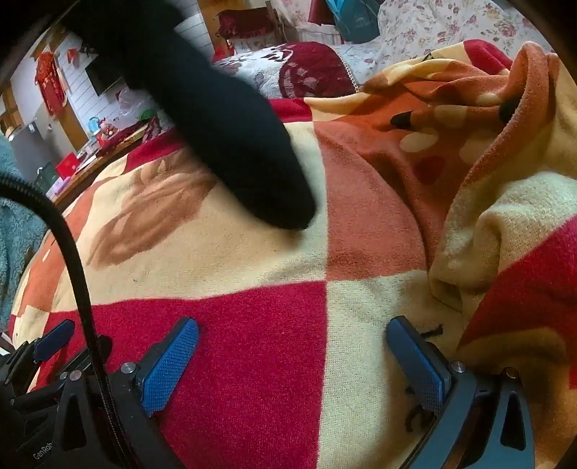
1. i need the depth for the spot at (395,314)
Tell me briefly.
10.3 centimetres, roughly.
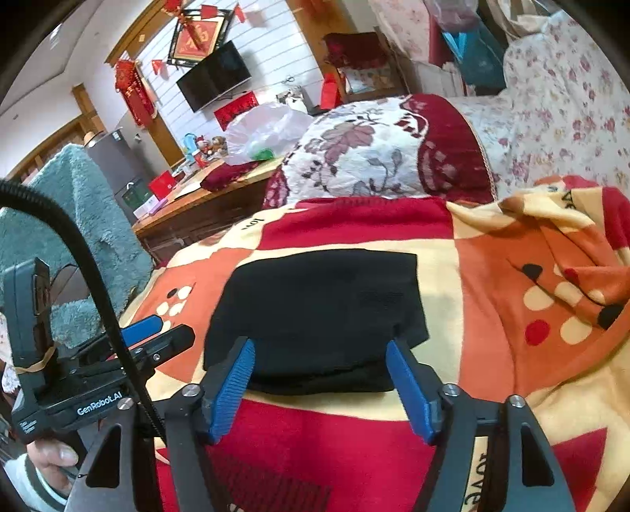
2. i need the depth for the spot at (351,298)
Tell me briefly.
21.5 centimetres, roughly.
